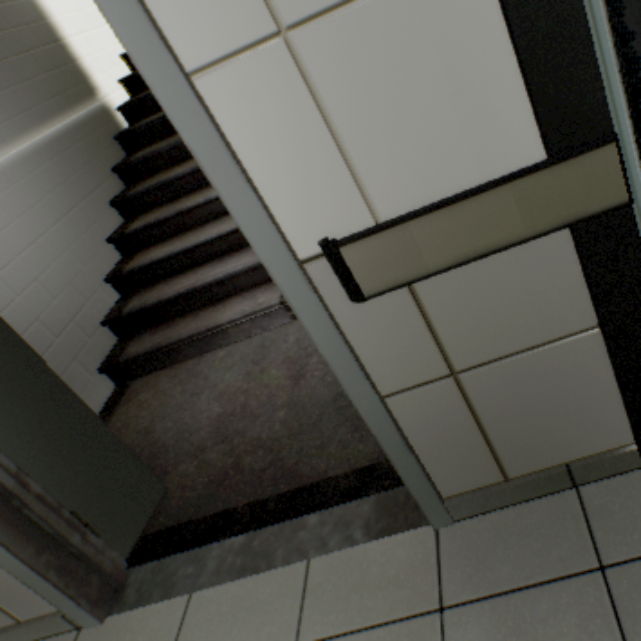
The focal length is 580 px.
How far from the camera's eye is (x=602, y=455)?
1770mm

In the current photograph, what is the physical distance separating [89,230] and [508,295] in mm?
3696

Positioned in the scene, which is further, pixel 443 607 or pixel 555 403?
pixel 443 607

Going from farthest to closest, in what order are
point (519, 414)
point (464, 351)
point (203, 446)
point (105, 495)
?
1. point (203, 446)
2. point (105, 495)
3. point (519, 414)
4. point (464, 351)

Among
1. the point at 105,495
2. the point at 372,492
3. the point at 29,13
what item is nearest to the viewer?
the point at 372,492

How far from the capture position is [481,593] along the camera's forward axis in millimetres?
1771

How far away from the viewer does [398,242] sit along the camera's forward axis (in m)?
1.37

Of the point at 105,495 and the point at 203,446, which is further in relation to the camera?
the point at 203,446

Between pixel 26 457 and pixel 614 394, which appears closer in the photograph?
pixel 614 394

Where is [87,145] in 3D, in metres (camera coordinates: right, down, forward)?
(-1.74, -1.37, 4.73)

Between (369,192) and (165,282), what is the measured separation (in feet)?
10.4

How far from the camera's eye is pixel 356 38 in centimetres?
116

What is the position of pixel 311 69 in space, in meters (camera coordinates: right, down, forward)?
(-0.01, -0.54, 1.22)

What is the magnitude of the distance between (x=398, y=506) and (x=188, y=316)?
2342 mm

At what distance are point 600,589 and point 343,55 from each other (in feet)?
5.14

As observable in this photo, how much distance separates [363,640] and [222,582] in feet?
2.28

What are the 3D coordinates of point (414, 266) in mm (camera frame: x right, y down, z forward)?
(238, -137, 1402)

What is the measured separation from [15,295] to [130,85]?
8.48 ft

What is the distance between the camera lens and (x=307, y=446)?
8.90 ft

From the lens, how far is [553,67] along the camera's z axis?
111 centimetres

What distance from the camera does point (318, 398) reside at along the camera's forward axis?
2.96 meters

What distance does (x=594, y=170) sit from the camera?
3.93ft

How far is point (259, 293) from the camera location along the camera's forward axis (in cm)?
386
